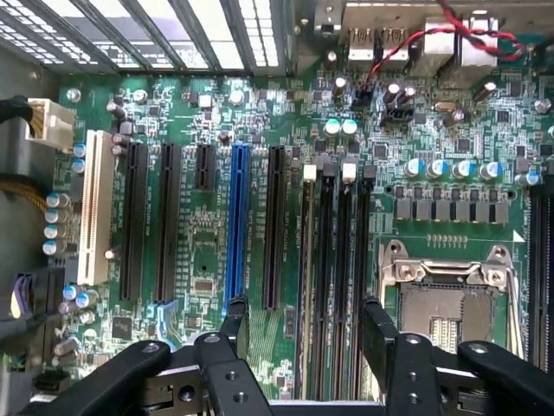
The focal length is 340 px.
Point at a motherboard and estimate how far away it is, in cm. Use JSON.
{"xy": [295, 195], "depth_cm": 19.4}
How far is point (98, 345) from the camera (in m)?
0.198
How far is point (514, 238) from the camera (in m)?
0.184
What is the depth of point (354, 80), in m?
0.193
